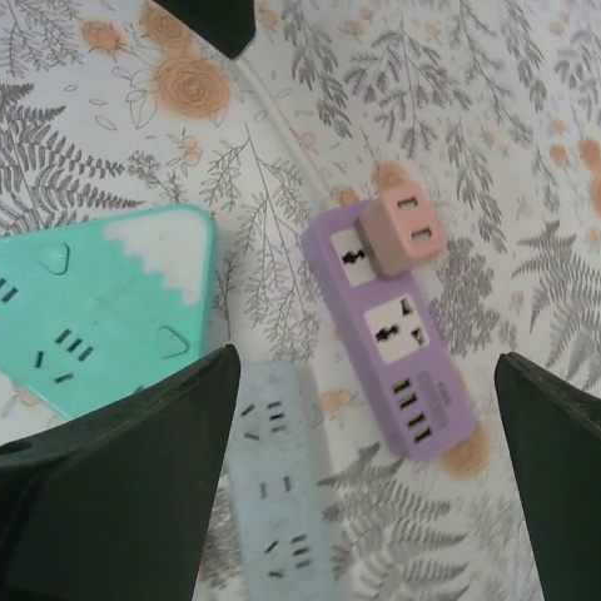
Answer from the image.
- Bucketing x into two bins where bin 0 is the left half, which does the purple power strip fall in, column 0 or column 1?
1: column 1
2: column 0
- 1
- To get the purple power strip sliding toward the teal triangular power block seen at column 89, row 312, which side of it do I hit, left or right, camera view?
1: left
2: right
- 2
